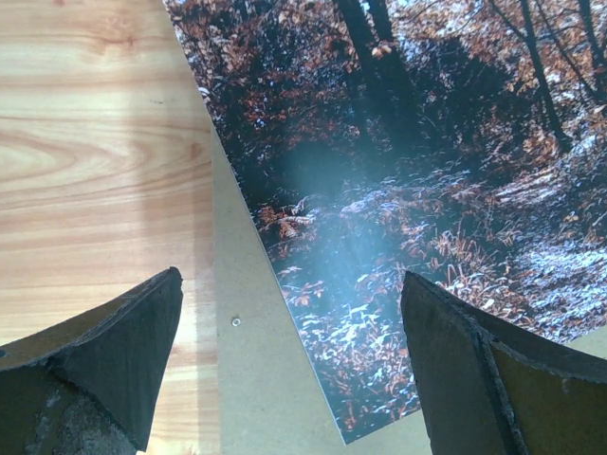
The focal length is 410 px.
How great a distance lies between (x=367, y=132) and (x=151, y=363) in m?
0.144

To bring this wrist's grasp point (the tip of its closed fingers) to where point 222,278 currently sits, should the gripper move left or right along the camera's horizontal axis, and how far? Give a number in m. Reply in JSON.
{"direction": "left", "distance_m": 0.036}

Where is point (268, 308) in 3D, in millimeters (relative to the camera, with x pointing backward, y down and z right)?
(-212, 42, -18)

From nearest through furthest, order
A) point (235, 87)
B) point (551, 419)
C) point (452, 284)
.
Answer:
point (551, 419) → point (235, 87) → point (452, 284)

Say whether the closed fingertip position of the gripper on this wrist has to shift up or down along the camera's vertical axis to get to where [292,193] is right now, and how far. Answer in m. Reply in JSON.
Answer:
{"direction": "up", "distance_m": 0.035}

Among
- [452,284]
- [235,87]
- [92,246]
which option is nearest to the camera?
[235,87]

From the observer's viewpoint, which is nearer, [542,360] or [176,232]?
[542,360]

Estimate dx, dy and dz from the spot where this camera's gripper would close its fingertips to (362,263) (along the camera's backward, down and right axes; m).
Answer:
(-0.068, 0.000, 0.036)

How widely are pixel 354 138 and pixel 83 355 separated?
0.516 feet

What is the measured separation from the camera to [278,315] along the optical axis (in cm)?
21.4

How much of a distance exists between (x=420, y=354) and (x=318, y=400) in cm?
12.3

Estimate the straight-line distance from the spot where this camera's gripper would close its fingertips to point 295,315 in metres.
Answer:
0.072

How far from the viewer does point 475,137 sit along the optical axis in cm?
21.6

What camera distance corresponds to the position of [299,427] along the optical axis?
0.768ft

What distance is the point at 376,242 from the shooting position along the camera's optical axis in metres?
0.216

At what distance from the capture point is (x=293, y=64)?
189 millimetres

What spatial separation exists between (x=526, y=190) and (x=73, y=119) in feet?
0.784

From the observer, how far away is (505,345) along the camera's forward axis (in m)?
0.084

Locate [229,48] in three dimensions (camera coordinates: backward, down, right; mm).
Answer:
(-181, -79, -33)

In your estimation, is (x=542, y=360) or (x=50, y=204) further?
(x=50, y=204)

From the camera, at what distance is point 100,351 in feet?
0.277

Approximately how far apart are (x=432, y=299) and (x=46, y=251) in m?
0.193

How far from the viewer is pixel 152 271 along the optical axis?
0.221 m

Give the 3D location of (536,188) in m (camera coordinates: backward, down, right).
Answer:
(-0.230, -0.022, 0.129)

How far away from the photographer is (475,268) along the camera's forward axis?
232mm

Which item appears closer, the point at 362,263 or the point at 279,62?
the point at 279,62
